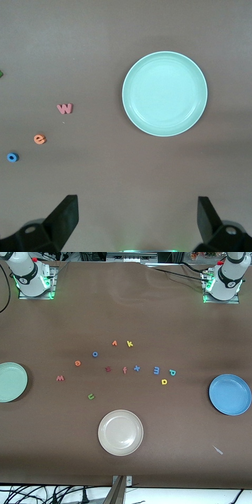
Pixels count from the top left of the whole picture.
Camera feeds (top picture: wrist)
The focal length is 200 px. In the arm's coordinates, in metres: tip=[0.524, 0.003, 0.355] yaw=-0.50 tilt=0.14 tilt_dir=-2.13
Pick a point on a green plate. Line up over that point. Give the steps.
Green plate: pixel (165, 94)
Going straight down, the gripper lands at: (148, 115)
Error right in the picture ≈ 0.042 m
Error up in the picture ≈ 0.051 m
Picture right, in the arm's axes = (cos(yaw), sin(yaw)) = (cos(-0.50), sin(-0.50)) = (0.878, -0.479)
Picture up, in the arm's axes = (-sin(yaw), cos(yaw)) = (0.479, 0.878)
Move = error right × picture right + error up × picture up = 0.042 × (0.878, -0.479) + 0.051 × (0.479, 0.878) = (0.061, 0.025) m
Goal = tip + move = (0.524, 0.003) + (0.061, 0.025) = (0.585, 0.028) m
Length of the move = √(0.061² + 0.025²) = 0.066 m
Lined up before moving (within 0.02 m)? 0.066 ≥ 0.02, so no
